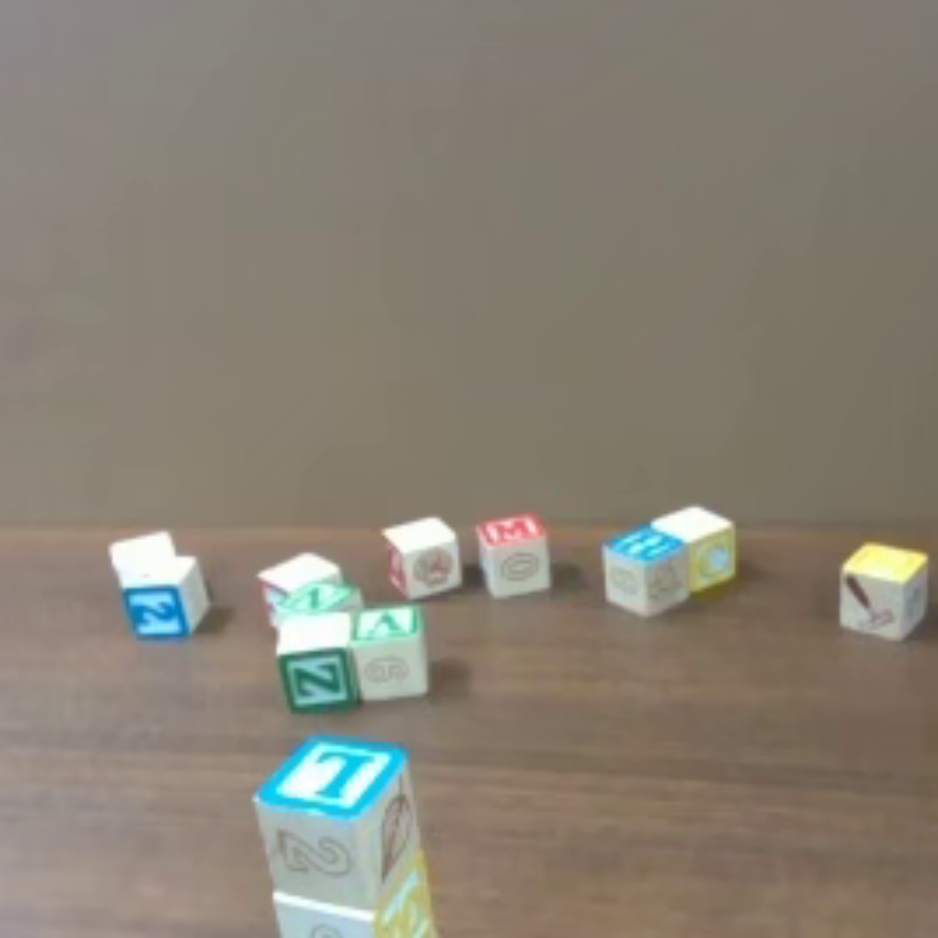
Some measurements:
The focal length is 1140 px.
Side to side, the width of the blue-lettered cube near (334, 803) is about 4.0 cm.
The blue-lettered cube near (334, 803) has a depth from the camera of 28.1 cm.
